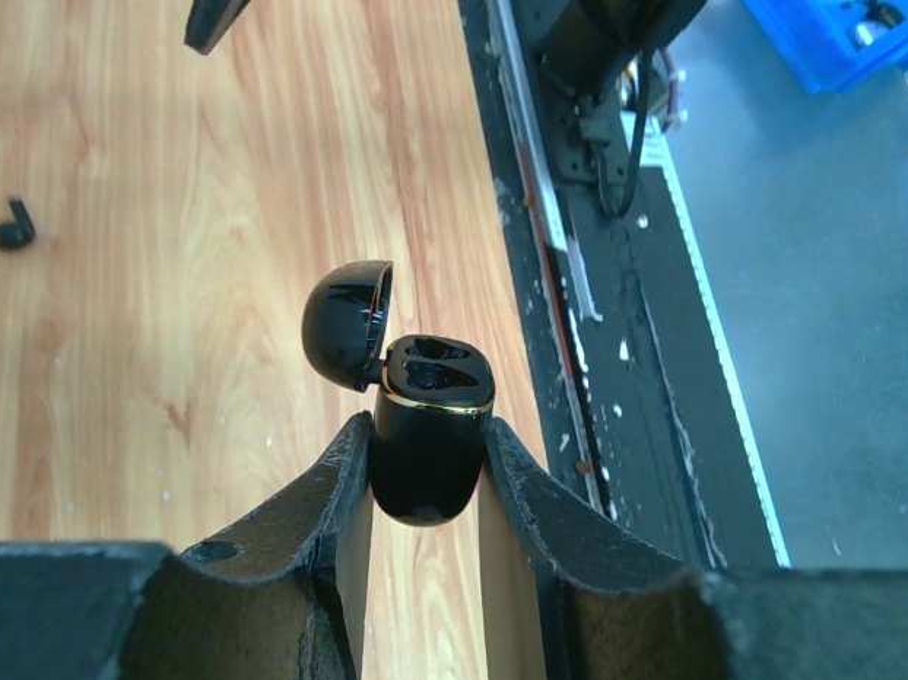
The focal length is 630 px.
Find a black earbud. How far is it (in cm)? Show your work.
Pixel: (434, 372)
Opposite edges: (352, 265), (466, 503)
Size in the image = sqrt((466 - 352)**2 + (503 - 265)**2) = 264 px
True size ~ 5.1 cm
Distance = focal length * true size / size in the image = 630 * 5.1 / 264 = 12.2 cm
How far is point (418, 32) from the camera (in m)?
0.46
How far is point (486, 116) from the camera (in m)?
0.46
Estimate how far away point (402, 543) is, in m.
0.33
